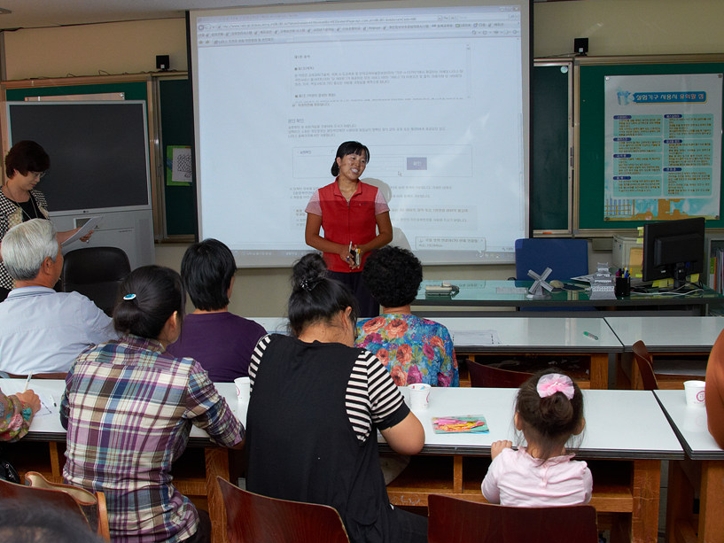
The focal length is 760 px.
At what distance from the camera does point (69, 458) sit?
1.98 m

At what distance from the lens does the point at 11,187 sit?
179 inches

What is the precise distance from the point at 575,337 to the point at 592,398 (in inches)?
39.7

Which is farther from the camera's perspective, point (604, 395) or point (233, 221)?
point (233, 221)

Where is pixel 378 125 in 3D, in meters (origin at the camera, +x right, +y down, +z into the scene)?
(0.12, -1.08, 5.64)

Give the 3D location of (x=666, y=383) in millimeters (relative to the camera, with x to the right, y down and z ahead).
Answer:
(1422, 522, 3597)

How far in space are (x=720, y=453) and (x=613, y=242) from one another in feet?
12.2

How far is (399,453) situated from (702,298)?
8.80 ft

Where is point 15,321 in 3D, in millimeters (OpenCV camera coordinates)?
(-1286, 184, 2793)

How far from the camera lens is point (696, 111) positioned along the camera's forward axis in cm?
556

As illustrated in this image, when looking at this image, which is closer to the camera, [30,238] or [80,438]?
[80,438]

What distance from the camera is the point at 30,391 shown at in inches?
98.9

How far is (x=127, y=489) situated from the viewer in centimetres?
195

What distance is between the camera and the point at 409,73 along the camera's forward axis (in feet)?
18.2

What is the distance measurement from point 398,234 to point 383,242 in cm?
89

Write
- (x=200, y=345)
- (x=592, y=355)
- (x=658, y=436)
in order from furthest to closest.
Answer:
(x=592, y=355)
(x=200, y=345)
(x=658, y=436)

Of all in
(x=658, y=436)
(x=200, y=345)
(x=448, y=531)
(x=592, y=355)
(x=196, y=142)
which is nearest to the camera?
(x=448, y=531)

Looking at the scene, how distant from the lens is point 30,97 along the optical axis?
6.11 meters

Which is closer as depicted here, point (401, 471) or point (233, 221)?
point (401, 471)

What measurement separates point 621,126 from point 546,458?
4204mm

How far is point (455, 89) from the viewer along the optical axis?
18.1 ft

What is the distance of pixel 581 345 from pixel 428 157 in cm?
256

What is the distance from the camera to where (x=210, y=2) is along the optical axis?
5444mm
